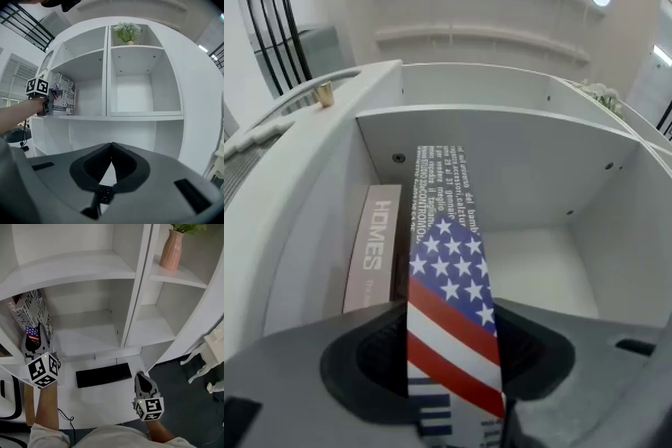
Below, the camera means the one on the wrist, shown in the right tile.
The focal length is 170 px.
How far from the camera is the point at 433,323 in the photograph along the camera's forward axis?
67mm

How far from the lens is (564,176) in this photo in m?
0.219

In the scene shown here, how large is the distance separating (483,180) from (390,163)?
123 millimetres

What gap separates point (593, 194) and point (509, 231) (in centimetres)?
18.0

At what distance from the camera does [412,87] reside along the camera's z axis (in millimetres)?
342

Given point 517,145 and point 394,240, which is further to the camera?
point 517,145

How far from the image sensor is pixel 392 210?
161 mm

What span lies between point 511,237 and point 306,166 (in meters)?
0.340

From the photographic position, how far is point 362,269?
0.129 metres

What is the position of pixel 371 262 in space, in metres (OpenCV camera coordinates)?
(-0.064, 0.033, 0.133)

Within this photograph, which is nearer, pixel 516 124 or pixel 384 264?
pixel 384 264

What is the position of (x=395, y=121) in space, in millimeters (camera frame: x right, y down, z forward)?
(-52, -101, 145)

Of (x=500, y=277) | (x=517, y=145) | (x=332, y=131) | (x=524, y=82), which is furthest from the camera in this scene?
(x=524, y=82)

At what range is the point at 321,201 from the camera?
96 millimetres

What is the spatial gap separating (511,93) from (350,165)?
1.498ft

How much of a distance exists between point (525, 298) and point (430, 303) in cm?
26.4

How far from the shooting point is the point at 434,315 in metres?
0.069

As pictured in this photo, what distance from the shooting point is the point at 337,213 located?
115mm

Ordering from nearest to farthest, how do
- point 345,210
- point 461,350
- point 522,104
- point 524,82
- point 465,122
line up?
point 461,350 → point 345,210 → point 465,122 → point 524,82 → point 522,104

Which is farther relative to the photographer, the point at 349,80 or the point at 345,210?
the point at 349,80

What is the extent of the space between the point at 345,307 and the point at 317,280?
0.123 ft

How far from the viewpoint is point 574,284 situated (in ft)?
0.910

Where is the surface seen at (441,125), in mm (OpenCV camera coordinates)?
(-6, -99, 153)
